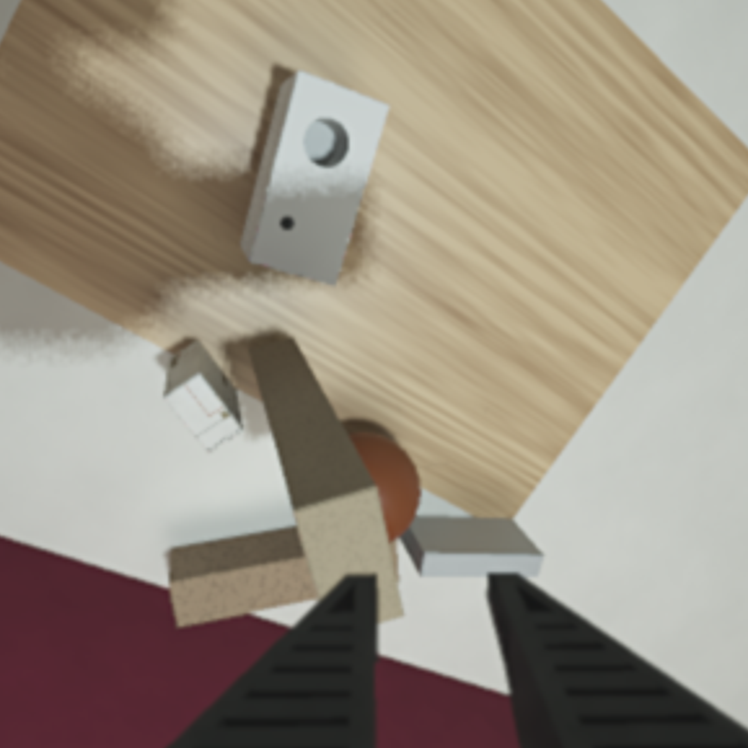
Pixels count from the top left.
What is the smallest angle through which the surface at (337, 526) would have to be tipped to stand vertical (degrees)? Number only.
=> 90
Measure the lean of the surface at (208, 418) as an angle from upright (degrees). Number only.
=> 89
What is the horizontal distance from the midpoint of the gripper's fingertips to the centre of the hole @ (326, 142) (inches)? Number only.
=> 2.9
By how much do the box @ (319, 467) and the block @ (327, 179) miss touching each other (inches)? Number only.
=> 1.6
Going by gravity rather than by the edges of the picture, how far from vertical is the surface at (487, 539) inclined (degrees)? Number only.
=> 0
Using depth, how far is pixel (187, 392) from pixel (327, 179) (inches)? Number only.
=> 4.5
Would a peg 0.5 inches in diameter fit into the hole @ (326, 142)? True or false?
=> True
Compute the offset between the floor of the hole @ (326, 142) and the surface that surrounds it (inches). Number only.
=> 1.3
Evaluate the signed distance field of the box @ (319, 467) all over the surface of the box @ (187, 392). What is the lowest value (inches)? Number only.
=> 0.5
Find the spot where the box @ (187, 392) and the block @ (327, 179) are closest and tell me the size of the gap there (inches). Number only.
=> 2.2
